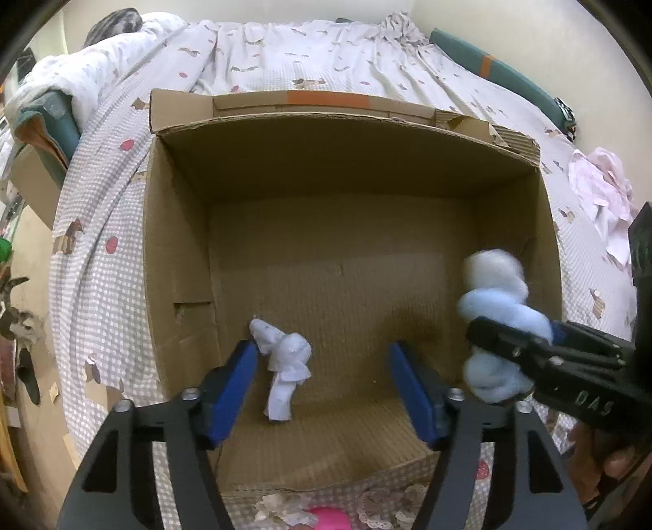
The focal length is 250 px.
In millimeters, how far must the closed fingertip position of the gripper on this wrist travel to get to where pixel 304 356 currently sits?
48

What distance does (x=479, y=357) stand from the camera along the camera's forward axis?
0.430ft

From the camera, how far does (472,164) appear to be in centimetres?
15.4

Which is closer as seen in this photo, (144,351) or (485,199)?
(144,351)

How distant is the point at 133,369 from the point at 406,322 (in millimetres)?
251

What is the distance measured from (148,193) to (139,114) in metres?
0.387

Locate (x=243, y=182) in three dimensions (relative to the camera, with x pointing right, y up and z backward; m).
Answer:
(-0.055, 0.066, -0.160)

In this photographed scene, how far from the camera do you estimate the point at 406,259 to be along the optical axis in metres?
0.218

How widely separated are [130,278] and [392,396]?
0.897 feet

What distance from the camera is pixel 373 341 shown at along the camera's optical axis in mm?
201

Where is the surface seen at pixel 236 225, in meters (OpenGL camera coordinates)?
(-0.070, 0.042, -0.191)

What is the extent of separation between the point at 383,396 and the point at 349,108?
12.17 inches

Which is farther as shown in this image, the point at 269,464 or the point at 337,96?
the point at 337,96

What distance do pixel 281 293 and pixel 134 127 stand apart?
0.379 meters

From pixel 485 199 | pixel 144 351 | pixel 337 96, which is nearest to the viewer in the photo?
pixel 144 351

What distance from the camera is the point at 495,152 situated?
132 millimetres

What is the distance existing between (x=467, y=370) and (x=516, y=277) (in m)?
0.070

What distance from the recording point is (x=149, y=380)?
0.166 meters

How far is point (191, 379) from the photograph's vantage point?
0.362 ft

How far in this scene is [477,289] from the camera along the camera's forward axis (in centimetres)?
14.3

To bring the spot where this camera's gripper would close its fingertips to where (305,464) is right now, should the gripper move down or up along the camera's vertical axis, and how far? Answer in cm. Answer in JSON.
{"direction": "down", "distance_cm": 7.0}

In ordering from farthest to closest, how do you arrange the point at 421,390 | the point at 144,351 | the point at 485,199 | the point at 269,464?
the point at 485,199 → the point at 144,351 → the point at 269,464 → the point at 421,390

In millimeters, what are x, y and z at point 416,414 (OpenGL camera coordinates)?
(34, -49, -76)

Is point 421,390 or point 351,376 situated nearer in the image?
point 421,390

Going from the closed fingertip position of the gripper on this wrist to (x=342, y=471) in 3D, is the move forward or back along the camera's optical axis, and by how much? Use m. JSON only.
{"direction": "back", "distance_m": 0.027}

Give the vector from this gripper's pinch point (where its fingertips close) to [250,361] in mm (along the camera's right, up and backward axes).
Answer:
(-33, -4, 23)

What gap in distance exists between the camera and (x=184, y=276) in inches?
4.97
